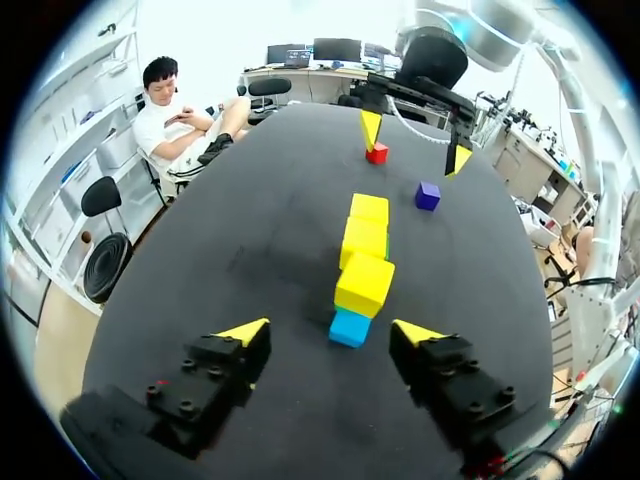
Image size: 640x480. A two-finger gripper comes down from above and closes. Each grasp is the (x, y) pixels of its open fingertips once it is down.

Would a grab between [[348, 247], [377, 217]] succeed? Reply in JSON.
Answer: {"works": false, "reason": "finger_hits_object"}

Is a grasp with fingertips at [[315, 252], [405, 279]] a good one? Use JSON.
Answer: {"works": true}

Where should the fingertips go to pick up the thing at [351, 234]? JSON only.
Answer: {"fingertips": [[312, 260], [403, 259]]}

